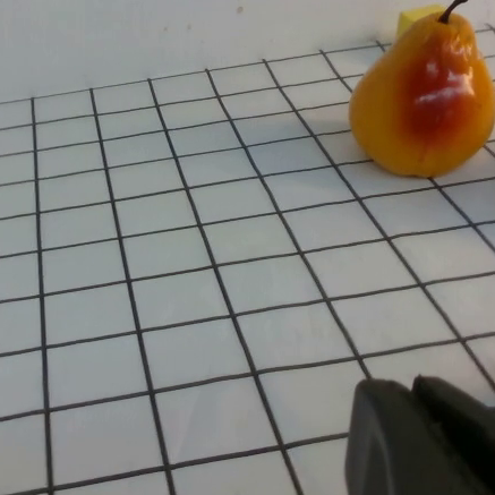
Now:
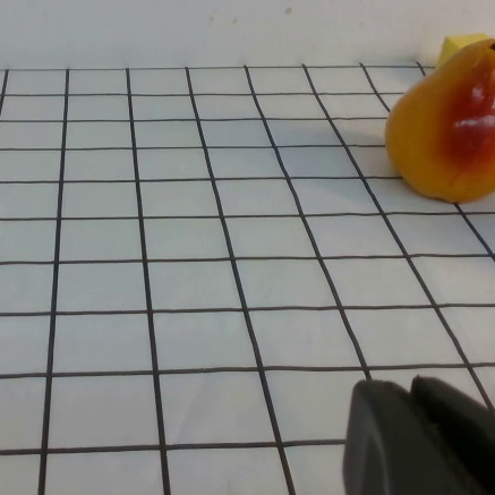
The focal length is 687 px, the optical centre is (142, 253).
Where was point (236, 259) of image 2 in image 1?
[218, 266]
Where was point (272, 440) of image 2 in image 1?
[274, 443]
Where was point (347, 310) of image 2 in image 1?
[333, 302]
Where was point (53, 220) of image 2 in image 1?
[34, 253]
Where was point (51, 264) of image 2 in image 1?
[37, 298]
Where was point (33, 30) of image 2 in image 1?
out of view
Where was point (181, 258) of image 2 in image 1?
[165, 273]
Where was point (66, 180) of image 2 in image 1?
[42, 211]
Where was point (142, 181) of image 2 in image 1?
[117, 201]
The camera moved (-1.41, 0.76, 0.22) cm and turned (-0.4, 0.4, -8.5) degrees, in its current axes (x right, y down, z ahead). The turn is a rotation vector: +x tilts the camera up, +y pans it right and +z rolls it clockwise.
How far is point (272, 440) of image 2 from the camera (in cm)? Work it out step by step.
In image 1: (274, 443)
Lens distortion: small
With the camera's turn undone = (274, 443) rotated by (0.4, -0.4, 8.5) degrees = (240, 455)
Disparity in x = 240 − 272 = -32 px
Pixels from centre = 240 − 142 = 98 px
Depth = (focal length × move right − pixels from centre × move ahead) ÷ disparity = (687 × (-1.41) − 98 × 0.22) ÷ (-32) = (-968.67 − 21.56) ÷ (-32) = -990.23 ÷ (-32) = 30.9 cm
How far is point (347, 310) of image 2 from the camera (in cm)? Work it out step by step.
In image 1: (333, 302)
Lens distortion: small
With the camera's turn undone = (333, 302) rotated by (0.4, -0.4, 8.5) degrees = (319, 324)
Disparity in x = 319 − 347 = -28 px
Pixels from centre = 319 − 142 = 177 px
Depth = (focal length × move right − pixels from centre × move ahead) ÷ disparity = (687 × (-1.41) − 177 × 0.22) ÷ (-28) = (-968.67 − 38.94) ÷ (-28) = -1007.61 ÷ (-28) = 36.0 cm
